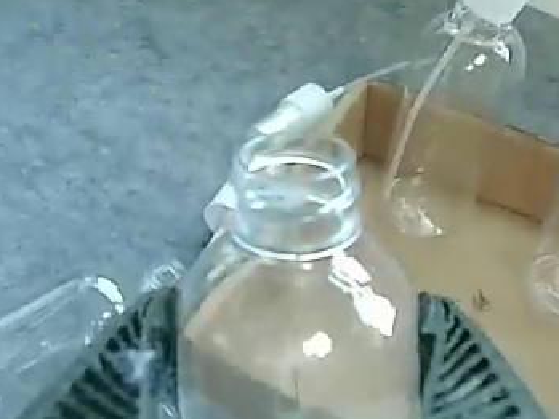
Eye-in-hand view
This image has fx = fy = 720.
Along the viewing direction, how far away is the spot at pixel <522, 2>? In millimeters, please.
227 millimetres.
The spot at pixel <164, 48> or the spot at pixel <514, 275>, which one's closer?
The spot at pixel <514, 275>.
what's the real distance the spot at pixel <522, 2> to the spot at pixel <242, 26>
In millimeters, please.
206 millimetres.
